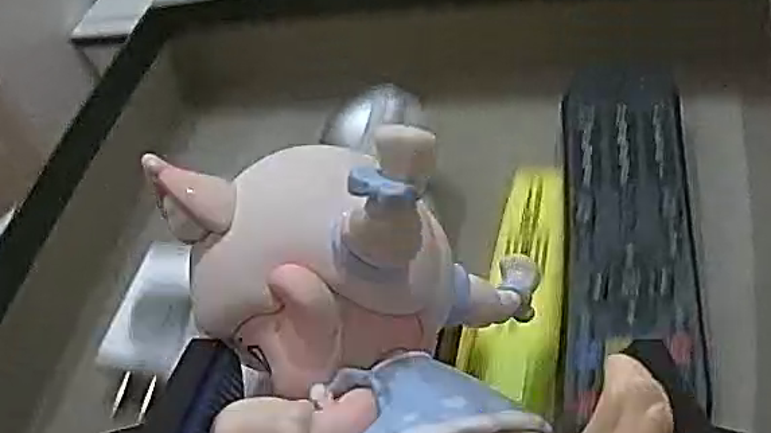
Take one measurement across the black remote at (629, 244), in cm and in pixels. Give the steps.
Actual span ≈ 4.2 cm
Opposite edges: (566, 251), (695, 238)
Apparent span = √((695 - 566)² + (251 - 238)²) = 130 px
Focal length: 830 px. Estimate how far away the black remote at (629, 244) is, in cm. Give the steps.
Distance from the camera = focal length · actual span / apparent span = 830 · 4.2 / 130 = 26.8 cm
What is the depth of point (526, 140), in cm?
32.6
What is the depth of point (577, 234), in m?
0.267
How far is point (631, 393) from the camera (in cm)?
9.3
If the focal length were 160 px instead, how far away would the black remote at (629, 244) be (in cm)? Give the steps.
Distance from the camera = focal length · actual span / apparent span = 160 · 4.2 / 130 = 5.2 cm
